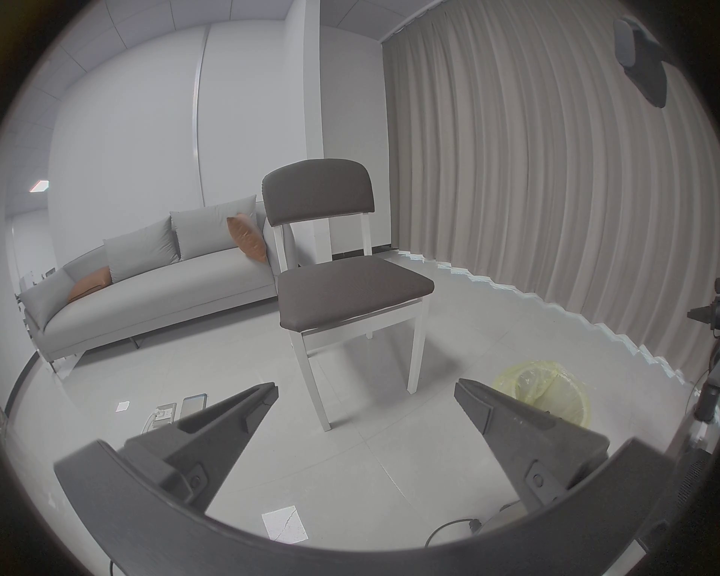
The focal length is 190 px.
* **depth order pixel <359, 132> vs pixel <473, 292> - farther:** Pixel <359, 132>.
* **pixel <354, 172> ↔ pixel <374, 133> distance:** 1.87 meters.
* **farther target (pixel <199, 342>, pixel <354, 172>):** Pixel <199, 342>.
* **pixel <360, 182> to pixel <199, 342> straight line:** 1.24 meters.
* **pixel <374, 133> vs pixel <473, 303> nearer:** Pixel <473, 303>.
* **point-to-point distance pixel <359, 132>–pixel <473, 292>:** 2.03 meters.
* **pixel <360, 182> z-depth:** 0.66 meters.
